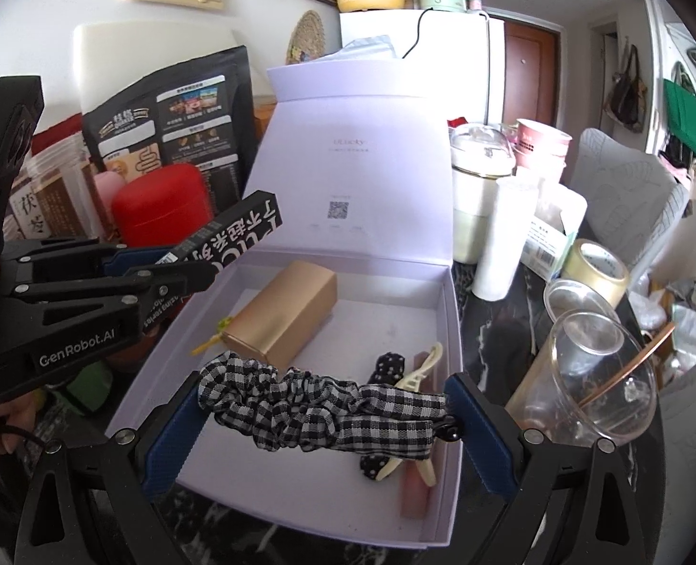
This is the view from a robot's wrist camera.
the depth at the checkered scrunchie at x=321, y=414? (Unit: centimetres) Roughly 9.2 cm from the viewpoint.
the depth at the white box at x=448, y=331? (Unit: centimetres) That's 22.2 cm.
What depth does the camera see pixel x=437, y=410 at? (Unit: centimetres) 9.5 cm or so.
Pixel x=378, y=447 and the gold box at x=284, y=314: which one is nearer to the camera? Pixel x=378, y=447 is closer to the camera.
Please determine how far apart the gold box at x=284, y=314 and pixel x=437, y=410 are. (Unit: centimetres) It comes to 14.7 cm.
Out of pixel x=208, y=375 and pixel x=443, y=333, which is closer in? Pixel x=208, y=375 is closer.
